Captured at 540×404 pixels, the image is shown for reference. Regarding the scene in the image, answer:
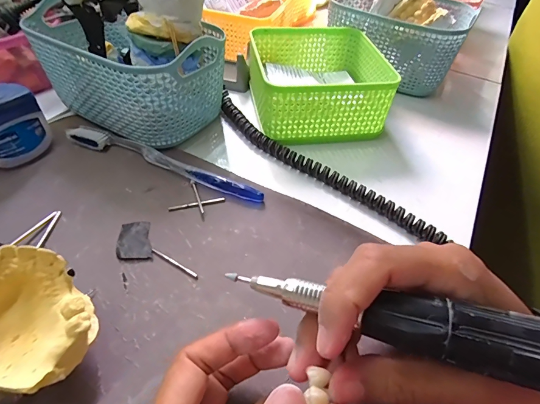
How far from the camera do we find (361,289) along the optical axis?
0.13 meters

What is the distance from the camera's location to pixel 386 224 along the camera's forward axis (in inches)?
10.88

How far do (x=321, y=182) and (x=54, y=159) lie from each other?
0.24m

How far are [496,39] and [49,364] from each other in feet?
2.30

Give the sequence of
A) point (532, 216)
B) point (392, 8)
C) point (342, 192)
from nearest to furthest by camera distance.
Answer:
point (342, 192)
point (392, 8)
point (532, 216)

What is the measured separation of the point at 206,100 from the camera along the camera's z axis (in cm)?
32.0

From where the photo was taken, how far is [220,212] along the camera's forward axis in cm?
27.0

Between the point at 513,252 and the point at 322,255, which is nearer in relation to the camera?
the point at 322,255

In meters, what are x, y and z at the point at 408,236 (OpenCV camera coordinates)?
(0.110, 0.028, 0.267)

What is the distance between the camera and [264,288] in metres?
0.16

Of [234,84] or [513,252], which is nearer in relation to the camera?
[234,84]

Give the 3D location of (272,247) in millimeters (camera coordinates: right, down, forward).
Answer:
(2, 33, 250)

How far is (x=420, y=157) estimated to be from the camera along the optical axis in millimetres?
335

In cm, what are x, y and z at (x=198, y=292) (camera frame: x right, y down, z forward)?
(-4.6, 5.9, 22.2)

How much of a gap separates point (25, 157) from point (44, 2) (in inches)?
5.58

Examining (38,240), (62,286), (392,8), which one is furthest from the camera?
(392,8)

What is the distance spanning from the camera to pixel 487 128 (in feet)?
1.23

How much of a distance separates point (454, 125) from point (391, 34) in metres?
0.12

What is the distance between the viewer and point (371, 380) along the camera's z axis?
0.455 feet

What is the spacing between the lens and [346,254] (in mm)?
247

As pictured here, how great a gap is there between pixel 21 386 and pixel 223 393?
0.287 feet

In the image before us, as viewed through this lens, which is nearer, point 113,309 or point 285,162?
point 113,309

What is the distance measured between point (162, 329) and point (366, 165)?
229mm
